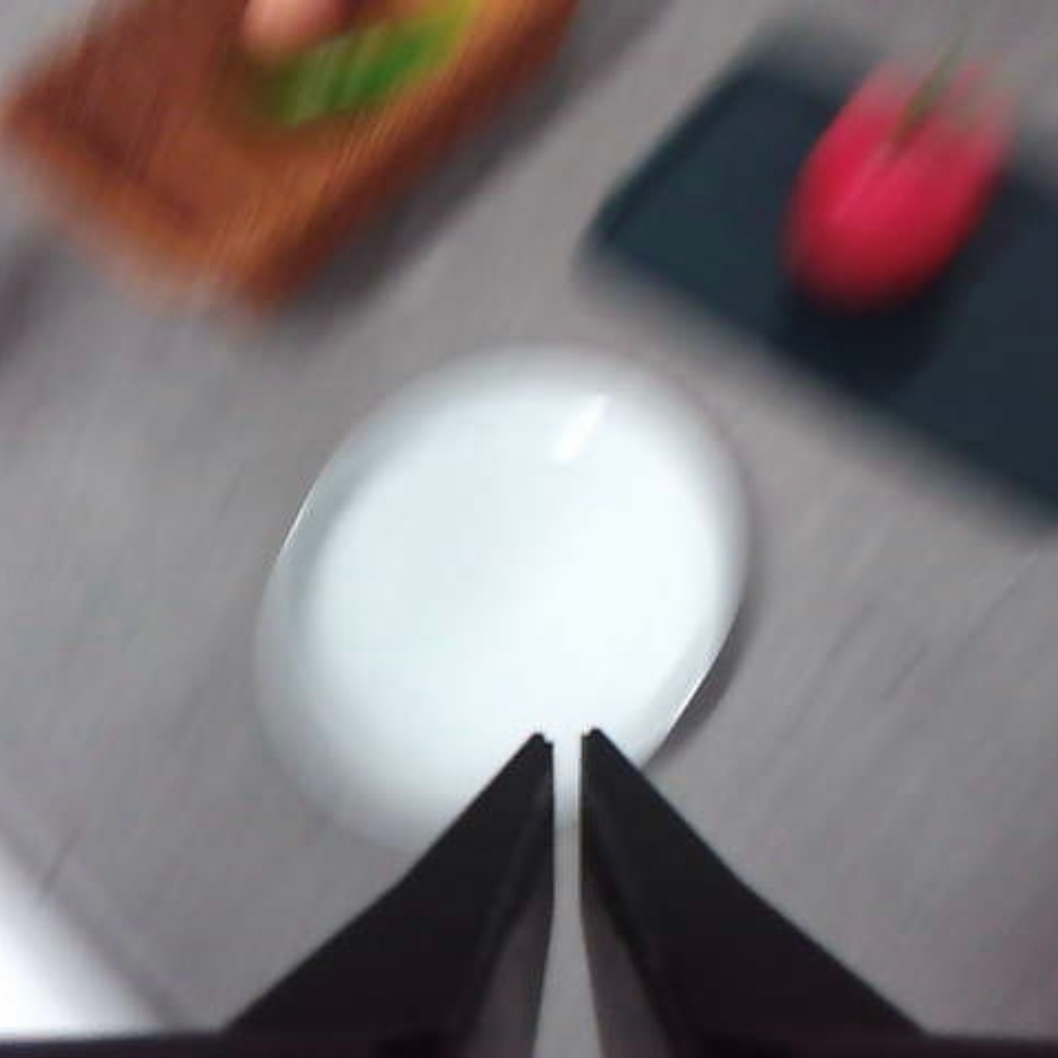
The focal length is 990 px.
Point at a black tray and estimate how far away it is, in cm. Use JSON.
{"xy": [1054, 353], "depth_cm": 43.1}
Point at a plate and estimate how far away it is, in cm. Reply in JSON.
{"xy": [499, 578], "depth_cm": 41.5}
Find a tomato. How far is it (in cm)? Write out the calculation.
Position in the image: (895, 190)
Edge pixels: (823, 132), (965, 237)
Span in the image = √((965 - 823)² + (237 - 132)²) = 177 px
Physical span ≈ 7.3 cm
Distance from the camera = focal length × physical span / span in the image = 990 × 7.3 / 177 = 40.8 cm
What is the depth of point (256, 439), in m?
0.470
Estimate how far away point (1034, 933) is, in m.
0.330
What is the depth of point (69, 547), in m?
0.454
